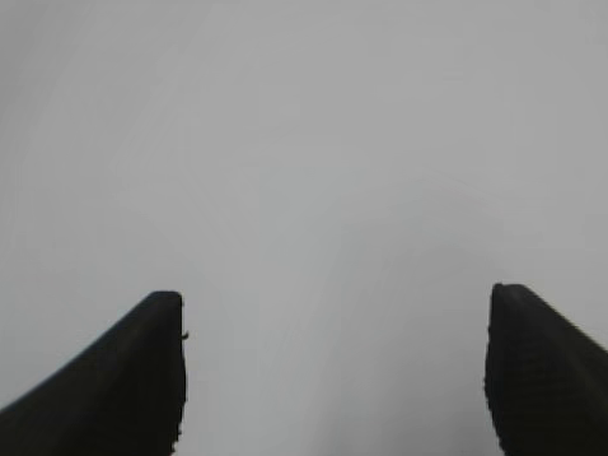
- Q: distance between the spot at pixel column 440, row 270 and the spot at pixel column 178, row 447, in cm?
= 19.2
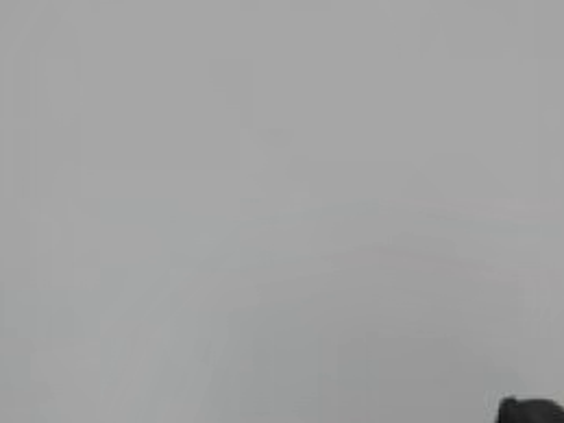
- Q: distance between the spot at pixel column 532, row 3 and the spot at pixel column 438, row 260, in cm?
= 17.6
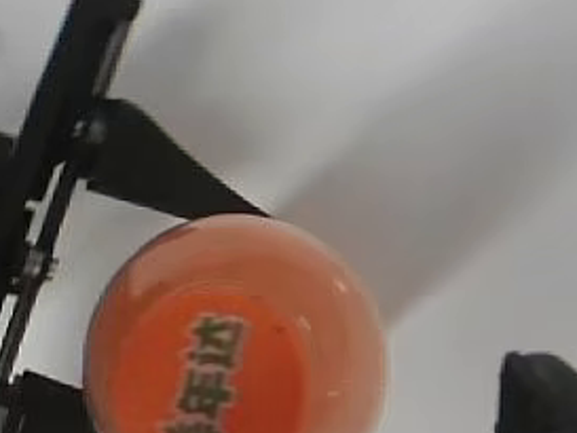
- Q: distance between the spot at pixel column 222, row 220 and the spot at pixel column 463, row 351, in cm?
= 20.1
